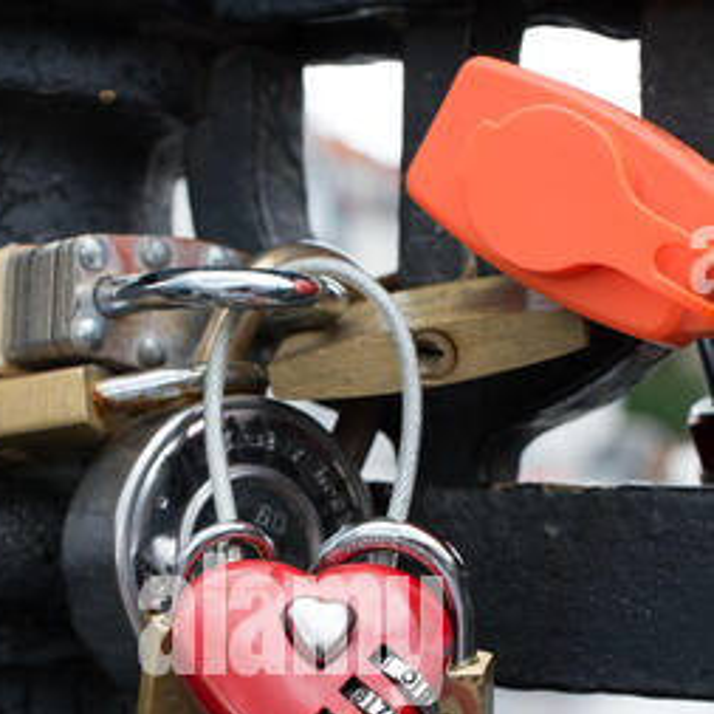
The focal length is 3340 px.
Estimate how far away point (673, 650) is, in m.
0.55
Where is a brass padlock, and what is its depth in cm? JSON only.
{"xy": [40, 413], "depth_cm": 56.1}
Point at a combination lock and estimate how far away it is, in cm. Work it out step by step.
Pixel: (184, 506)
Edge pixels: (69, 579), (331, 436)
Size in pixels = √((331 − 69)² + (579 − 436)²) = 298 px
Actual size ≈ 5.0 cm
Distance = focal length × actual size / size in pixels = 3340 × 5.0 / 298 = 56.0 cm
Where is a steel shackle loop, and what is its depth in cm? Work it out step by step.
Pixel: (213, 289)
Edge pixels: (97, 292), (340, 289)
Size in pixels = √((340 − 97)² + (292 − 289)²) = 243 px
Actual size ≈ 3.8 cm
Distance = focal length × actual size / size in pixels = 3340 × 3.8 / 243 = 52.2 cm
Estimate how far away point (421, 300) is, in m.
0.57
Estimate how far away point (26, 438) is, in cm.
56.7
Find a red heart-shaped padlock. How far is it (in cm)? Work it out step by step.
Pixel: (314, 667)
Edge pixels: (173, 633), (438, 695)
Size in pixels = √((438 − 173)² + (695 − 633)²) = 272 px
Actual size ≈ 4.2 cm
Distance = focal length × actual size / size in pixels = 3340 × 4.2 / 272 = 51.6 cm
